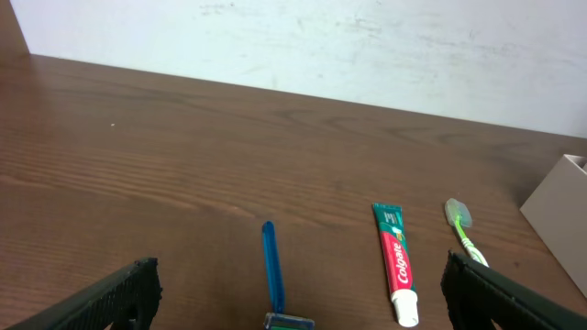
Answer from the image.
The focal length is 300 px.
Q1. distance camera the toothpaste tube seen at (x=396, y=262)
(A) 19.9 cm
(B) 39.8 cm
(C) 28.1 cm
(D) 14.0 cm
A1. C

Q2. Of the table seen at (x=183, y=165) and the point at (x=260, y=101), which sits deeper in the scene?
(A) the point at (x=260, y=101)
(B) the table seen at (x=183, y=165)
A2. A

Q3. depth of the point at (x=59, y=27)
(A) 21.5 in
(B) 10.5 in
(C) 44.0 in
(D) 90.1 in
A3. A

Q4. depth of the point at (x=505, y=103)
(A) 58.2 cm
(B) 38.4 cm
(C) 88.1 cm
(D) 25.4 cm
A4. A

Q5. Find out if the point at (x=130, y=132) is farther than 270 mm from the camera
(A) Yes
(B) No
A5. A

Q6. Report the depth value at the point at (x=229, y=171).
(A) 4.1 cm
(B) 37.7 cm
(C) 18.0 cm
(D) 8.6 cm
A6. B

